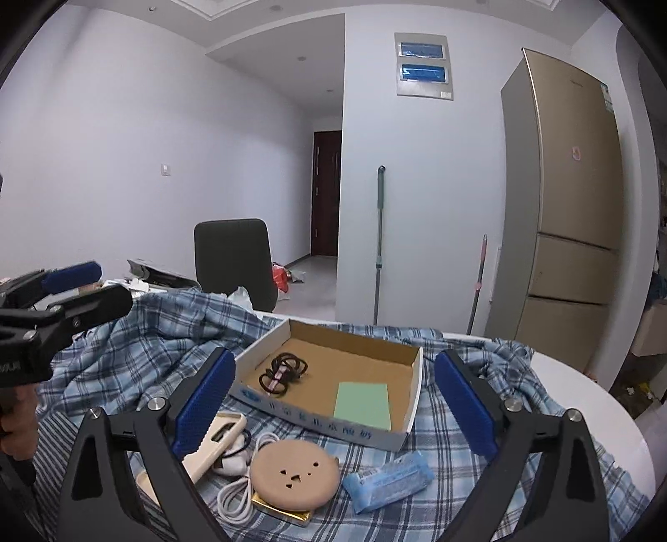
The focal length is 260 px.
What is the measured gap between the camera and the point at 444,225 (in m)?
1.29

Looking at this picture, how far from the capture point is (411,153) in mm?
1241

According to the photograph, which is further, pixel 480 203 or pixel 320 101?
pixel 320 101

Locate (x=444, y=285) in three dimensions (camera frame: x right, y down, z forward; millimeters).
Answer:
(640, 39, 1369)

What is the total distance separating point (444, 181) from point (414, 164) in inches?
7.32

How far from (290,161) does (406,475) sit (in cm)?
369.1

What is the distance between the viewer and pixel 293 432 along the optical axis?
259 millimetres

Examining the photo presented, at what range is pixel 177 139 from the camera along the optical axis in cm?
149.0

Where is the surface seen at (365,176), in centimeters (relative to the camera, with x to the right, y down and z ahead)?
(18.9, -57.2, 135.8)

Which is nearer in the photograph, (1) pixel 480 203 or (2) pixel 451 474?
(2) pixel 451 474

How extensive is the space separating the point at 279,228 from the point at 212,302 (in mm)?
3023

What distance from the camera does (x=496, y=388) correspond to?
0.27 meters

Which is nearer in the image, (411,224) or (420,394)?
(420,394)

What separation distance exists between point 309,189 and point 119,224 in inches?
128.77

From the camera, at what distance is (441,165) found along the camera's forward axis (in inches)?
47.56

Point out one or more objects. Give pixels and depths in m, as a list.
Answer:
- crinkly blue tissue packet [392, 480]: 0.176 m

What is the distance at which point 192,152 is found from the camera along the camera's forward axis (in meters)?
1.68

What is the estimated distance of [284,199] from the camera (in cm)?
335.3
